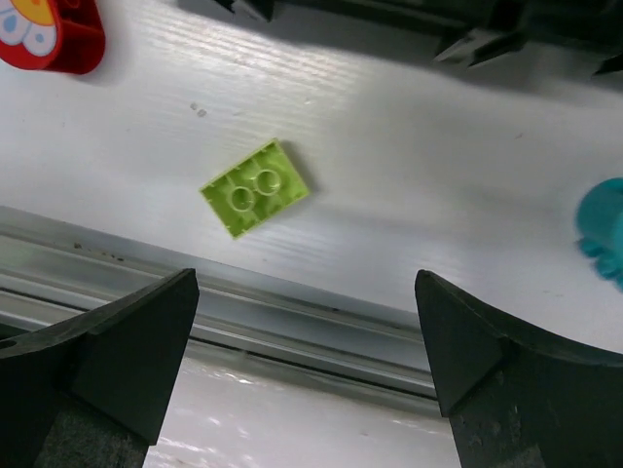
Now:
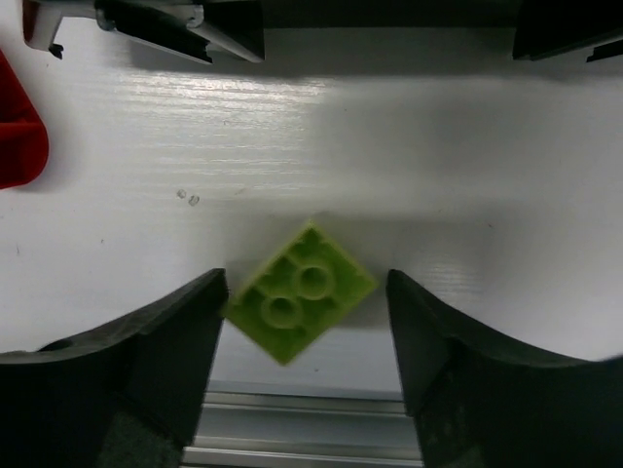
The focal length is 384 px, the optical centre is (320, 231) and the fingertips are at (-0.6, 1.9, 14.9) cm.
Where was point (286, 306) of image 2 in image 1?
[244, 195]
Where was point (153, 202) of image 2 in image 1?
[171, 108]
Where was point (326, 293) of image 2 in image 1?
[274, 192]
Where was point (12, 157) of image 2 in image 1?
[75, 52]
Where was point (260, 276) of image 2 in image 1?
[231, 169]
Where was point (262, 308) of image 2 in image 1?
[227, 193]
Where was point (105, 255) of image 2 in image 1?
[127, 140]
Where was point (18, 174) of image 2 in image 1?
[77, 65]
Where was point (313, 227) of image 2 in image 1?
[274, 142]
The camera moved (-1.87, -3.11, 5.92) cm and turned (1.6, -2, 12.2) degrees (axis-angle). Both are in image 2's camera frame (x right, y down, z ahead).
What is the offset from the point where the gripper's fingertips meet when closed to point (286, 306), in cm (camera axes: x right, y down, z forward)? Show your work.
In image 1: (244, 195)
Lens distortion: small
With the camera's turn undone = (244, 195) rotated by (-1.6, 2, -12.2) degrees = (253, 221)
Parallax in y = 221 - 306 = -85 px
Pixels from centre = 221 - 231 = -10 px
Depth = (focal length * move down - pixels from centre * move ahead) / parallax = (384 * (-3.11) - (-10) * 5.92) / (-85) = (-1194.24 - (-59.2)) / (-85) = -1135.04 / (-85) = 13.4 cm
Right of the camera = (x - centre x) * depth / focal length = (286 - 320) * 13.4 / 384 = -1.2 cm
Down from the camera = (y - centre y) * depth / focal length = (306 - 231) * 13.4 / 384 = 2.6 cm
From the fingertips = (right, down, depth) - fingertips = (-1.2, 2.6, 13.4) - (-0.6, 1.9, 14.9) = (-0.6, 0.7, -1.5) cm
If I closed now, would that point be between the fingertips? yes
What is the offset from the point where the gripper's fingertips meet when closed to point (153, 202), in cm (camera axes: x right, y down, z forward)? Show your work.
In image 1: (171, 108)
Lens distortion: small
With the camera's turn undone = (171, 108) rotated by (-1.6, 2, -12.2) degrees = (166, 153)
Parallax in y = 153 - 202 = -49 px
Pixels from centre = 153 - 231 = -78 px
Depth = (focal length * move down - pixels from centre * move ahead) / parallax = (384 * (-3.11) - (-78) * 5.92) / (-49) = (-1194.24 - (-461.76)) / (-49) = -732.48 / (-49) = 14.9 cm
Right of the camera = (x - centre x) * depth / focal length = (153 - 320) * 14.9 / 384 = -6.5 cm
Down from the camera = (y - centre y) * depth / focal length = (202 - 231) * 14.9 / 384 = -1.1 cm
From the fingertips = (right, down, depth) - fingertips = (-6.5, -1.1, 14.9) - (-0.6, 1.9, 14.9) = (-5.9, -3.0, 0.0) cm
If I closed now, would that point be between the fingertips? no
